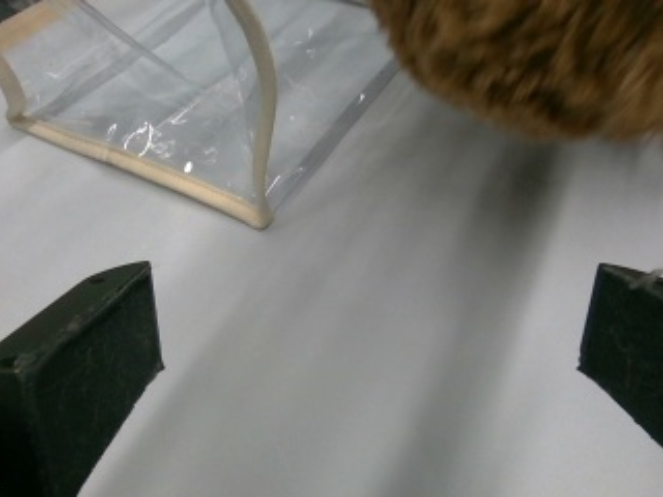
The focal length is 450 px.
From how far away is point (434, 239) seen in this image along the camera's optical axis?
0.768 feet

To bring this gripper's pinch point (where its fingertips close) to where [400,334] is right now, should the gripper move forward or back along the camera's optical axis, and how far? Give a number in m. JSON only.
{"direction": "forward", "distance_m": 0.089}

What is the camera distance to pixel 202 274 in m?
0.225

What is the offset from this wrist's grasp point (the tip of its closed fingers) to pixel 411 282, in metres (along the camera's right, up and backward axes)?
(0.030, -0.009, -0.105)

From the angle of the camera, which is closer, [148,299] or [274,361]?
[148,299]

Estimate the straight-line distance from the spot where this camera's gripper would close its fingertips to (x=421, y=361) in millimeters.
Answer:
96

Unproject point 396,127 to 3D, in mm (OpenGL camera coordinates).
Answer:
(42, 77, -287)

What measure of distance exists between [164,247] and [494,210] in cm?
17.7

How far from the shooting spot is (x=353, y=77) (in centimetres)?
31.8

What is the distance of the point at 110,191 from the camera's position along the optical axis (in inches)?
10.26

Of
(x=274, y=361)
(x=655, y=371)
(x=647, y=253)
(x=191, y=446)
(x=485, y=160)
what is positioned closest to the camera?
(x=655, y=371)

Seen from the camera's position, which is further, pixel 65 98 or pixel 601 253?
pixel 65 98

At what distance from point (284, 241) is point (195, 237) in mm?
48

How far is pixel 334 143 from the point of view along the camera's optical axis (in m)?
0.279

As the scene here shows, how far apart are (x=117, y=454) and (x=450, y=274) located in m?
0.165

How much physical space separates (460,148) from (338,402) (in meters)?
0.171

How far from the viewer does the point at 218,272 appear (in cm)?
22.6

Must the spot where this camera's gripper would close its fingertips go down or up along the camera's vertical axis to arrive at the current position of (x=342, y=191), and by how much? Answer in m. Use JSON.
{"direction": "up", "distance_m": 0.040}

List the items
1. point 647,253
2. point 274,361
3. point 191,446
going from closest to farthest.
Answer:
point 191,446 → point 274,361 → point 647,253

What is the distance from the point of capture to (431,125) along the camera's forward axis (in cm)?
28.7

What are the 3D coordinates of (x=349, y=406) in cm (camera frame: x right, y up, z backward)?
(0.7, -6.5, -18.5)

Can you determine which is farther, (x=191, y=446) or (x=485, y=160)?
(x=485, y=160)

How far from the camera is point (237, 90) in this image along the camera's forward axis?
1.029 feet

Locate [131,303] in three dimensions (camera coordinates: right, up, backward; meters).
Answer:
(-0.035, -0.010, -0.078)

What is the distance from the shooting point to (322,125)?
0.289m

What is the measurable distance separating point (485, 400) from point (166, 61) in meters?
0.316

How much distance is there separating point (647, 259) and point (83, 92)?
0.364 metres
